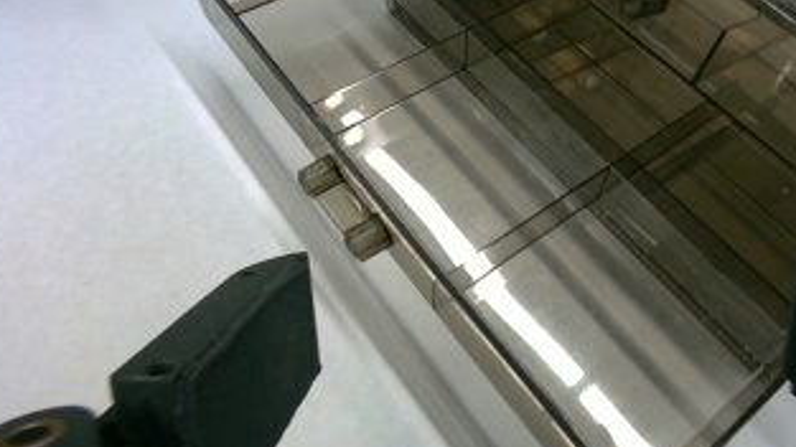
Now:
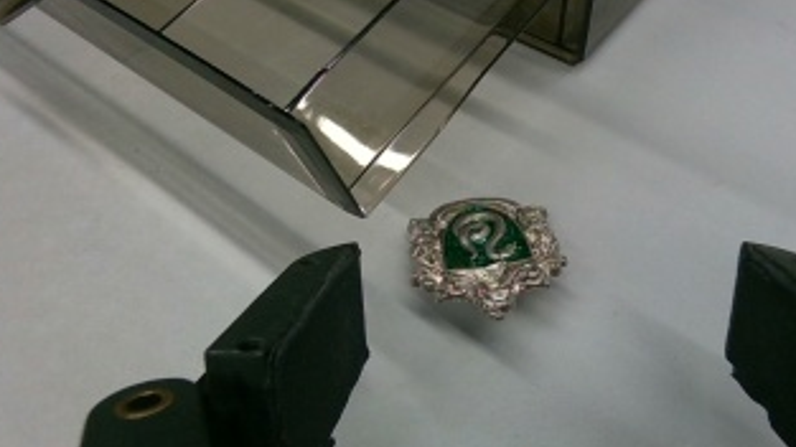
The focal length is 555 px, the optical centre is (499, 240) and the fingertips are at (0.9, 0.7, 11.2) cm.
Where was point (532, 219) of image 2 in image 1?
out of view
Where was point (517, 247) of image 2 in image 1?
out of view
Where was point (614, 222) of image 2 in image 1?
out of view
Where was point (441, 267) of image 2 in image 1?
out of view
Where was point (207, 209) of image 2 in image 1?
[453, 439]
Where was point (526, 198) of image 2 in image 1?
out of view
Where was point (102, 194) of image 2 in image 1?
[369, 394]
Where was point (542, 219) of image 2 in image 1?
out of view
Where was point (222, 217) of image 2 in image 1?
out of view
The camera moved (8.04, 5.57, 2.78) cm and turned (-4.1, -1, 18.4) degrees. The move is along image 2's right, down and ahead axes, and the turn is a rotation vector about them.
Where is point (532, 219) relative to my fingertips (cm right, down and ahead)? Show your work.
In image 1: out of view, so can't triangulate
Estimated depth ≈ 12.9 cm
Right of the camera = (x − centre x) × depth ÷ focal length = (532 − 499) × 12.9 ÷ 555 = 0.8 cm
Down from the camera = (y − centre y) × depth ÷ focal length = (219 − 240) × 12.9 ÷ 555 = -0.5 cm
From the fingertips = (right, down, depth) − fingertips = (0.8, -0.5, 12.9) − (0.9, 0.7, 11.2) = (-0.1, -1.2, 1.7) cm
Is that point where the fingertips would close? no
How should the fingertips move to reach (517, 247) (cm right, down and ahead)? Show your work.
In image 1: out of view, so can't triangulate
Estimated depth ≈ 12.2 cm
Right of the camera = (x − centre x) × depth ÷ focal length = (517 − 499) × 12.2 ÷ 555 = 0.4 cm
Down from the camera = (y − centre y) × depth ÷ focal length = (247 − 240) × 12.2 ÷ 555 = 0.2 cm
From the fingertips = (right, down, depth) − fingertips = (0.4, 0.2, 12.2) − (0.9, 0.7, 11.2) = (-0.5, -0.5, 1.0) cm
Is that point where the fingertips would close? maybe
